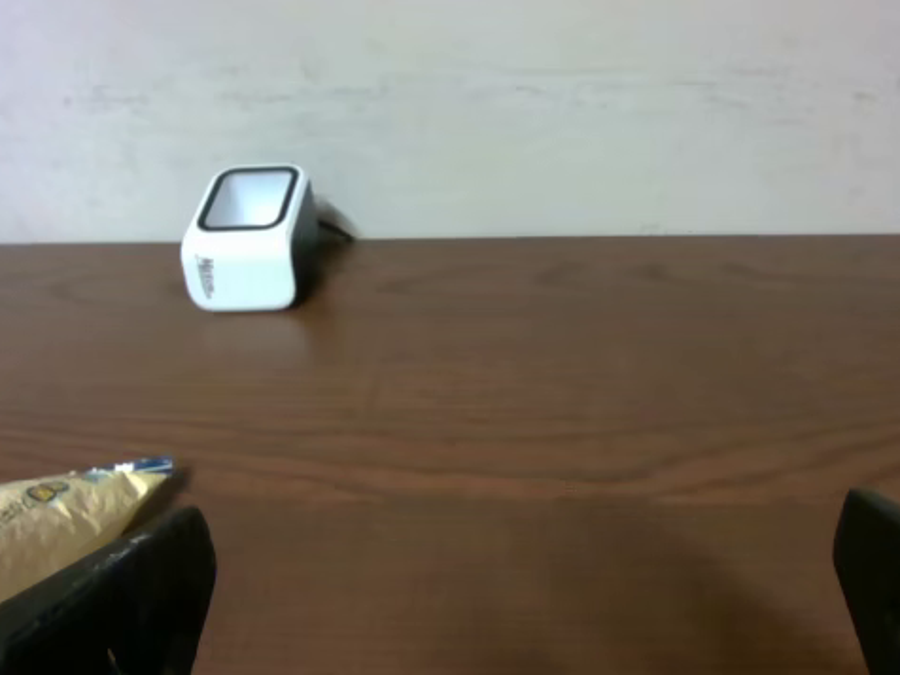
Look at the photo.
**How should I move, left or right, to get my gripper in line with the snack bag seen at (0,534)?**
left

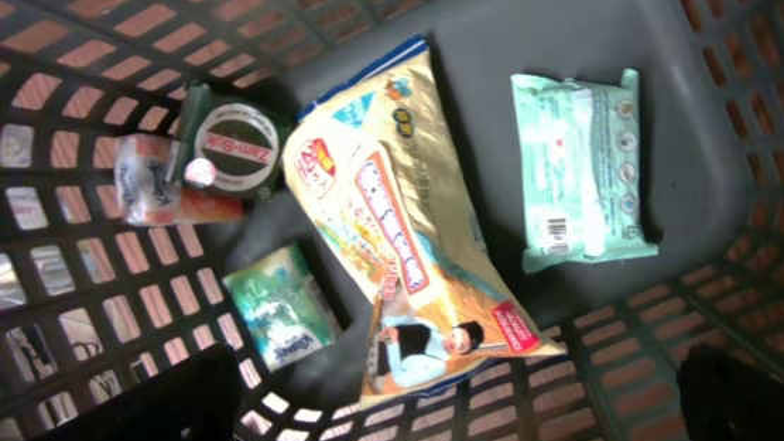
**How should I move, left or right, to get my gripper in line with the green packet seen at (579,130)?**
right

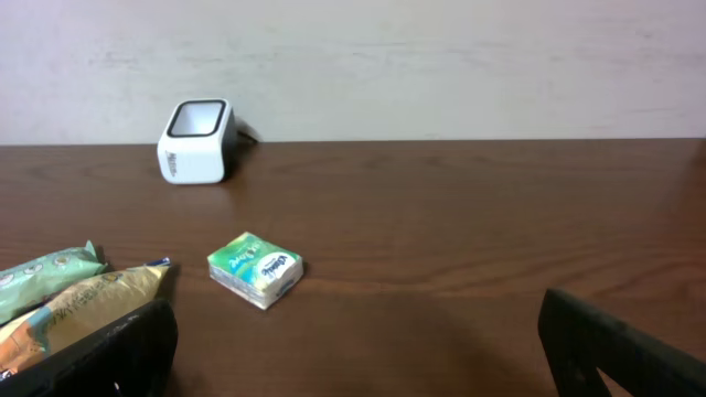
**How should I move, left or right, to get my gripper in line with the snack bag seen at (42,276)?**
left

